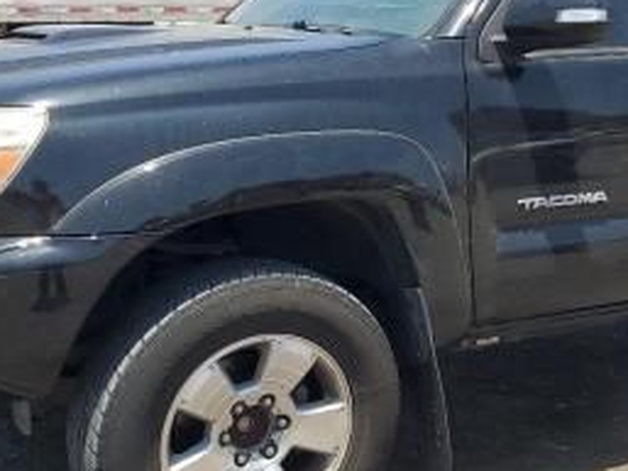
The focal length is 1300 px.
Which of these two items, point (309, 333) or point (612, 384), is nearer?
point (309, 333)

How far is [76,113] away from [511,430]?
2.12 m

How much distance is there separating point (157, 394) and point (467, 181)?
1.05 m

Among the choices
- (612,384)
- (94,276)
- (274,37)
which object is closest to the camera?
(94,276)

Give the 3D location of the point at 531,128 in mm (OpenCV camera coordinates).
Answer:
(630, -313, 3722)

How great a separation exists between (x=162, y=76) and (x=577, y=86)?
49.1 inches

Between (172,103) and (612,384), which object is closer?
(172,103)

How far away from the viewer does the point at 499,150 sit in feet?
12.1

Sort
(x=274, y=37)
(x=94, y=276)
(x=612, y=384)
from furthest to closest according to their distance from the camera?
(x=612, y=384)
(x=274, y=37)
(x=94, y=276)

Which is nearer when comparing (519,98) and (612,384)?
(519,98)

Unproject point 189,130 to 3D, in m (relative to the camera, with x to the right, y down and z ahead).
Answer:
(-0.30, -0.26, 3.27)

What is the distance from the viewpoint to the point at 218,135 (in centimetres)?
330

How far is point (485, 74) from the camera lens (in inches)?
144

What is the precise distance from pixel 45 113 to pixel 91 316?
0.52 m

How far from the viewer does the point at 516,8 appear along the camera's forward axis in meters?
3.63

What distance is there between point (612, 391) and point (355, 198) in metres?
1.94

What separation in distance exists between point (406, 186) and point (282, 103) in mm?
410

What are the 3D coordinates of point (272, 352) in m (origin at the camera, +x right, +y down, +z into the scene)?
(-0.10, 0.30, 3.38)

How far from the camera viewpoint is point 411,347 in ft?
12.0

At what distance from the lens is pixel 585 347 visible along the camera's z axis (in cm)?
557

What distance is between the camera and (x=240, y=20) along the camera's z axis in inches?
182

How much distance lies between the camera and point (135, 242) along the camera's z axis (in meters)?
3.22

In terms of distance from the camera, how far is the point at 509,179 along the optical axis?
3706 mm
